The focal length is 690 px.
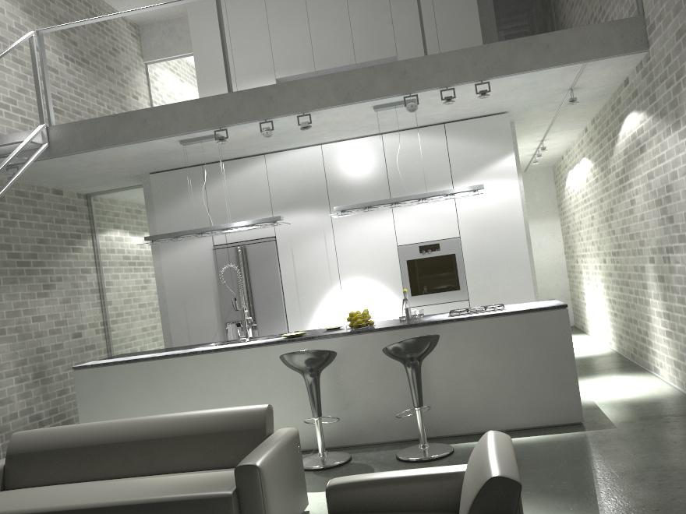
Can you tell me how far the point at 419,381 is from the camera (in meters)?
5.27

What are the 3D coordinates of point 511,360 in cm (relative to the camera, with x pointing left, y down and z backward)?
(-138, 85, -561)

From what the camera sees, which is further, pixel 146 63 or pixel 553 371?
pixel 146 63

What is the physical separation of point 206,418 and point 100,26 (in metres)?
7.74

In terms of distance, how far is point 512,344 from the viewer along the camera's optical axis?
5610mm

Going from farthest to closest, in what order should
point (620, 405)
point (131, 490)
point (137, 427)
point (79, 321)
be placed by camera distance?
point (79, 321), point (620, 405), point (137, 427), point (131, 490)

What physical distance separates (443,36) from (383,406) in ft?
19.6

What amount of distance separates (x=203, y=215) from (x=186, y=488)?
15.8ft

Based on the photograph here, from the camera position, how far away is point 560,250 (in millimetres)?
12844

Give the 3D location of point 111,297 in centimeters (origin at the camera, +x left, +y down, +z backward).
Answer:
(300, 53, -904)

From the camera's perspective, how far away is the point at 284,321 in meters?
7.89

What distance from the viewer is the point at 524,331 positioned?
5.60m

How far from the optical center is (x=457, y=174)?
7.59 m

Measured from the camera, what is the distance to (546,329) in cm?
556

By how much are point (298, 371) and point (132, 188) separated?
4.66m

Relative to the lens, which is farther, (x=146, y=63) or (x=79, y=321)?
(x=146, y=63)

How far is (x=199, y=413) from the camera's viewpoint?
4.39 m

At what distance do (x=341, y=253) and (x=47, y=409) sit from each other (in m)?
3.67

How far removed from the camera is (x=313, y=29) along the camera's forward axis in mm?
10088

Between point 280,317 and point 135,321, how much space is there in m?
2.24

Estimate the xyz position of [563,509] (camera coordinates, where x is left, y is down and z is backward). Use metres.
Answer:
(-1.21, 1.39, -3.74)

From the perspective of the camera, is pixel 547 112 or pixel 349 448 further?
pixel 547 112

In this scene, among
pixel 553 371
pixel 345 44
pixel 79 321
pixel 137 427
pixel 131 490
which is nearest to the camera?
pixel 131 490
